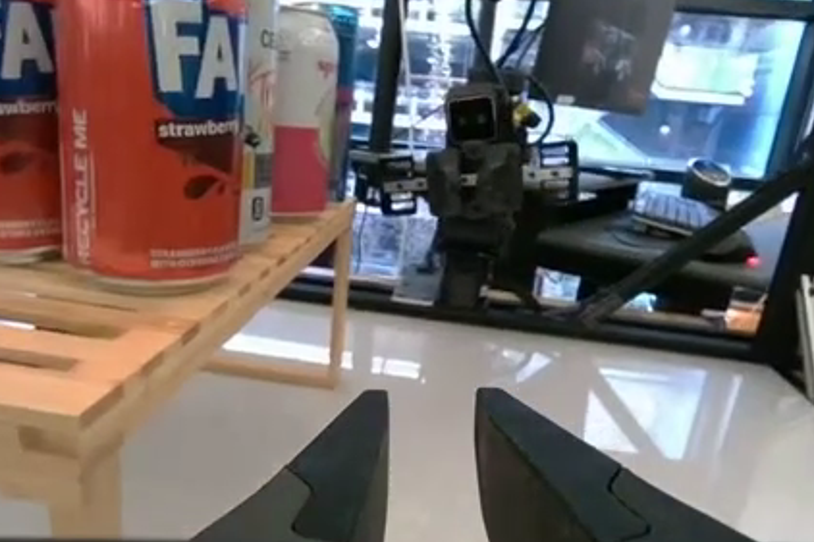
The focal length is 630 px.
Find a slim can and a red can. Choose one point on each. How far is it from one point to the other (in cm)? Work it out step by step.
Slim can: at (307, 31), depth ≈ 34.7 cm
Red can: at (153, 2), depth ≈ 19.3 cm
Difference in the image plane ≈ 6.7 cm
Depth difference = 34.7 − 19.3 = 15.4 cm
Distance = √(difference in the image plane² + depth difference²) = √(6.7² + 15.4²) = 16.8 cm
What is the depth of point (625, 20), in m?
1.134
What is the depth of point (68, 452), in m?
0.147
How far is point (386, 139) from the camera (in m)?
1.276
